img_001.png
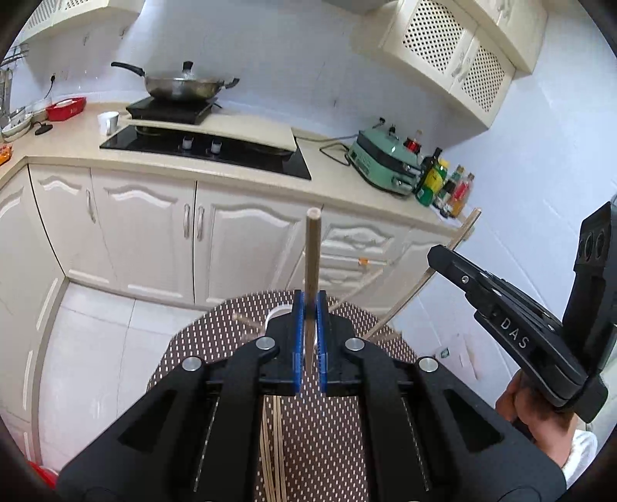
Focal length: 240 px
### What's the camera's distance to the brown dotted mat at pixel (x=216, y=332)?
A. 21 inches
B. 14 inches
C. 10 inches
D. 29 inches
B.

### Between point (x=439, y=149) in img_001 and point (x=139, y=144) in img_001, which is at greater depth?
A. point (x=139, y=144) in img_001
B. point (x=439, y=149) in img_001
B.

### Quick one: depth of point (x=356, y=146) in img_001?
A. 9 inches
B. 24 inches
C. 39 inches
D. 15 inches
C.

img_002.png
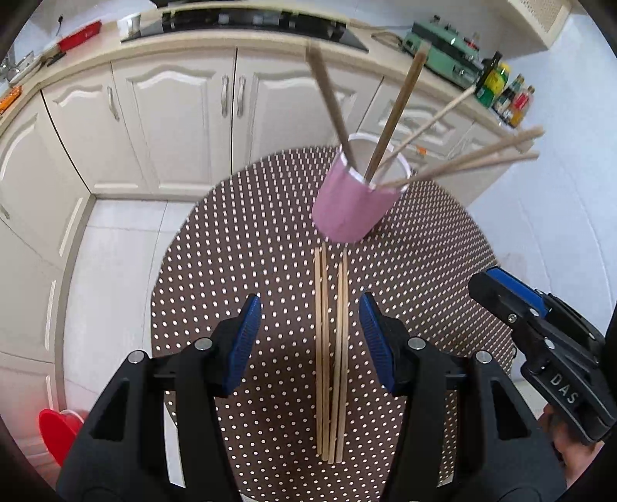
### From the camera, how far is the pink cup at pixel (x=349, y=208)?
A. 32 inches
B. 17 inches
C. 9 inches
C.

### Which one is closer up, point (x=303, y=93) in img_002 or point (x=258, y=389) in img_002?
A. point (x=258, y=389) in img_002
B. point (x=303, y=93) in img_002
A.

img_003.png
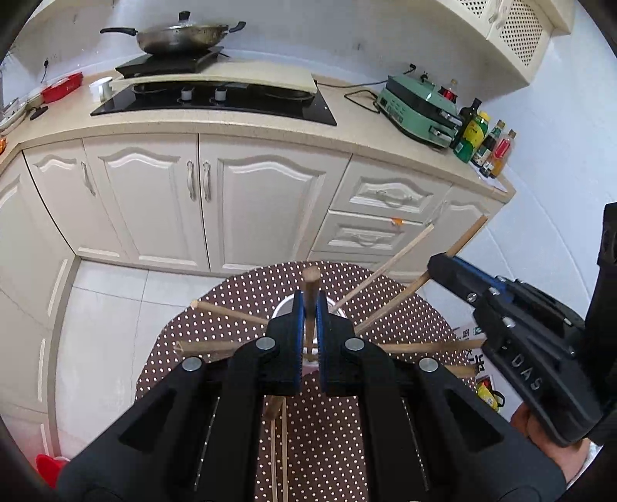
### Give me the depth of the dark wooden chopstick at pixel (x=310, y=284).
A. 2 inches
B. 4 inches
B.

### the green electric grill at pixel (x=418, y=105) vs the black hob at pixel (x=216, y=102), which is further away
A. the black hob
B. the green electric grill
B.

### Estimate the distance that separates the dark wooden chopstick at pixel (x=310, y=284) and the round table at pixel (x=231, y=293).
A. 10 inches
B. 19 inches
A.

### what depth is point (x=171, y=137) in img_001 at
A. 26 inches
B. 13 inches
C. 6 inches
A.

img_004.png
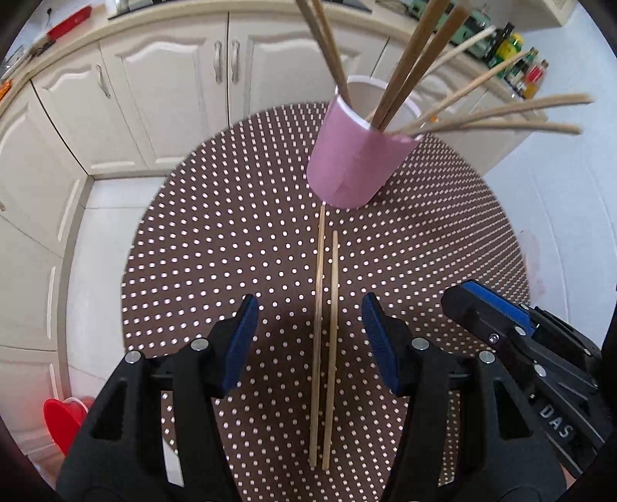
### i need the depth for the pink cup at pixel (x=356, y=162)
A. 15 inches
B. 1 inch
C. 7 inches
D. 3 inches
C.

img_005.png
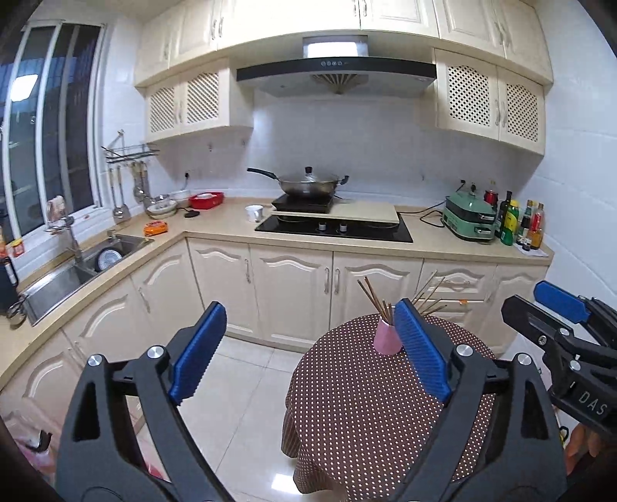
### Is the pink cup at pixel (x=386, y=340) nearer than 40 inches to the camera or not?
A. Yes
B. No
A.

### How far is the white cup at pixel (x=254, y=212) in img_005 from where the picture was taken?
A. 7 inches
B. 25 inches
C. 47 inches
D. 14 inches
C.

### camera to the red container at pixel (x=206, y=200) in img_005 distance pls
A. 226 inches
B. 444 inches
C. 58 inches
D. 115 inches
C.

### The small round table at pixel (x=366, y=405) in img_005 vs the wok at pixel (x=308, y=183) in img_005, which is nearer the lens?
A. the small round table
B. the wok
A.

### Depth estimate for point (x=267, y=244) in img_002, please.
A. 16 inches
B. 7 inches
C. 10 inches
C.

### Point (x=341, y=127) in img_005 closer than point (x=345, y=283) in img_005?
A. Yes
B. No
B.

